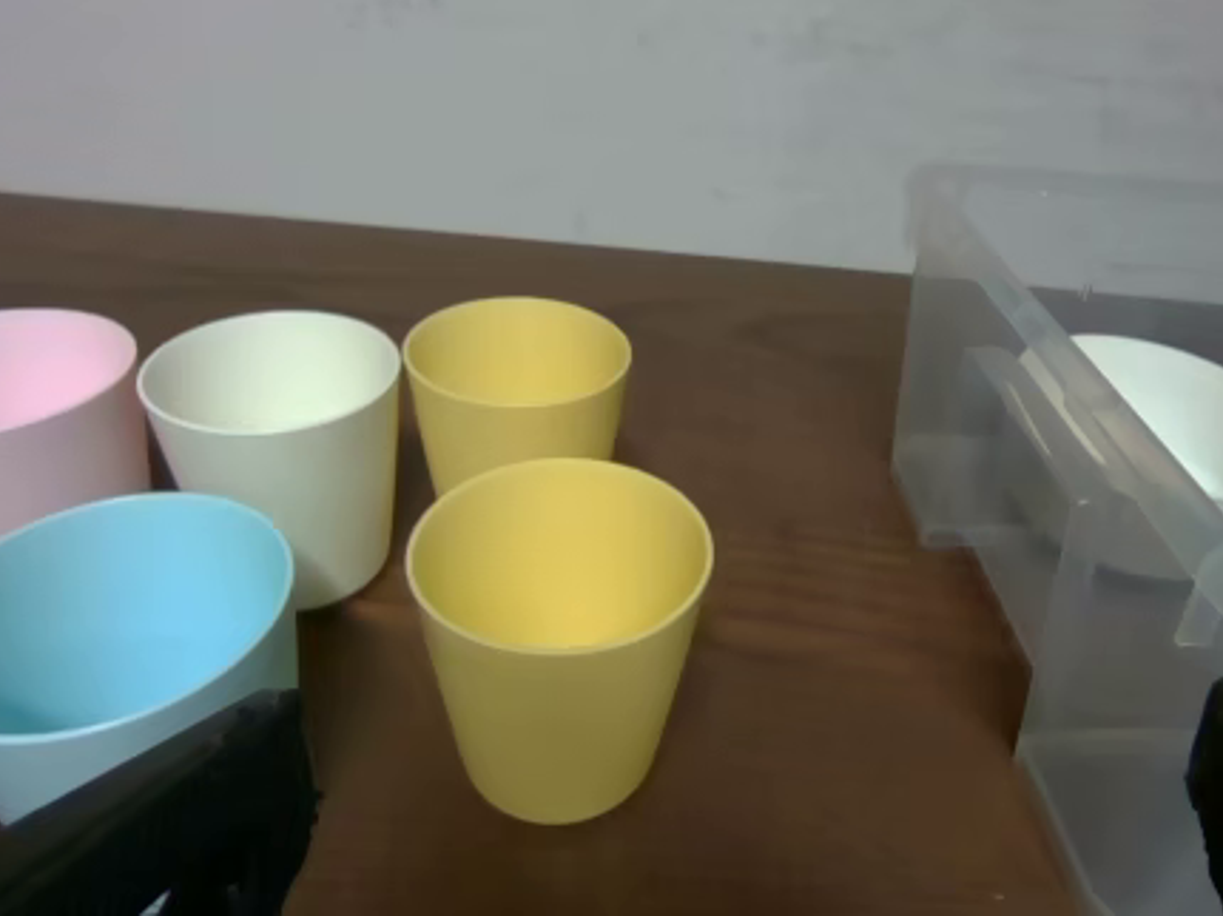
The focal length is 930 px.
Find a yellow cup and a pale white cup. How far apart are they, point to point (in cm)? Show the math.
Yellow cup: at (561, 550), depth ≈ 27.3 cm
Pale white cup: at (268, 388), depth ≈ 32.5 cm
Difference across the image ≈ 12.4 cm
Depth difference = 32.5 - 27.3 = 5.2 cm
Straight-line distance = √(difference across the image² + depth difference²) = √(12.4² + 5.2²) = 13.4 cm
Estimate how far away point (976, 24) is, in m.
0.533
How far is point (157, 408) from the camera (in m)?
0.276
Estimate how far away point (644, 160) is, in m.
0.573
